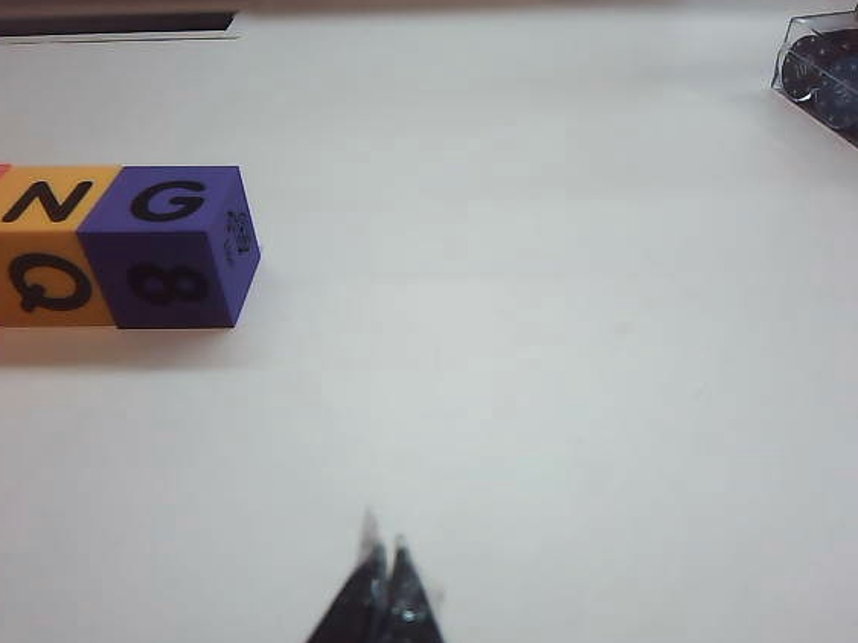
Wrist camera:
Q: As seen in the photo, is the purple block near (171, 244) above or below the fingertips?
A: above
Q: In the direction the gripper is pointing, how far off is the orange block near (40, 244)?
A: 17.7 centimeters
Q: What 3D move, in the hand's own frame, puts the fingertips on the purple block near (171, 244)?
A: 10.4 centimeters left, then 4.3 centimeters down, then 17.7 centimeters forward
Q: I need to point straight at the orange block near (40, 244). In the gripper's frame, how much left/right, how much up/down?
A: 15.6 centimeters left, then 4.4 centimeters down
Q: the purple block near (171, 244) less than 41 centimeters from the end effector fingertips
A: yes
